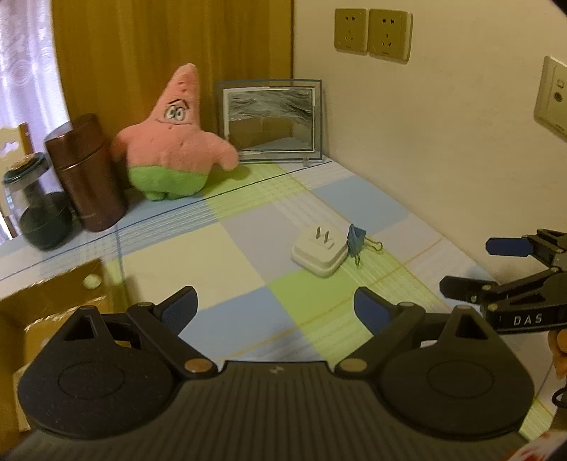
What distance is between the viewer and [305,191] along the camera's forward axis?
0.47m

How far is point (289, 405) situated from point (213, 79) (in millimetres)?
552

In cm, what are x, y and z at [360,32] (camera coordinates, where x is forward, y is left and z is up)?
(35.1, -14.5, 33.2)

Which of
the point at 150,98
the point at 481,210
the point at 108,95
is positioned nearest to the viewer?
the point at 481,210

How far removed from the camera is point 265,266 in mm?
343

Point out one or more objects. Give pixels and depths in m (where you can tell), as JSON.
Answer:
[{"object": "brown canister", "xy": [87, 177], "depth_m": 0.346}, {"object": "brown cardboard box", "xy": [46, 301]}, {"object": "pink star plush", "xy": [170, 142], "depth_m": 0.382}, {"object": "white plug adapter", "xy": [320, 254], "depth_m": 0.321}, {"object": "wall", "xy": [443, 160], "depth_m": 0.337}, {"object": "blue binder clip", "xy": [355, 238], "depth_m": 0.330}]

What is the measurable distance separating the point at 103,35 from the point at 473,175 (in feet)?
2.10

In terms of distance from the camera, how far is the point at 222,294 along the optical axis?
0.31 metres

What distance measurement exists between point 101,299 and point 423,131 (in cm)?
52.9

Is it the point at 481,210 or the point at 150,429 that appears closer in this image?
the point at 150,429

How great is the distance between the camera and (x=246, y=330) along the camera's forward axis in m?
0.27

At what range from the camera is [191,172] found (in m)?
0.42

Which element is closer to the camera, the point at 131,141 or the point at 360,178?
the point at 131,141

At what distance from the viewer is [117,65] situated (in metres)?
0.35

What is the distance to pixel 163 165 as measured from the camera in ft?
1.27

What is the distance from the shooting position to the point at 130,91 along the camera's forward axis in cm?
38.9

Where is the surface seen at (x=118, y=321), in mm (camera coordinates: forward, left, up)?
(80, 58, -35)

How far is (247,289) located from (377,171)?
1.069 feet
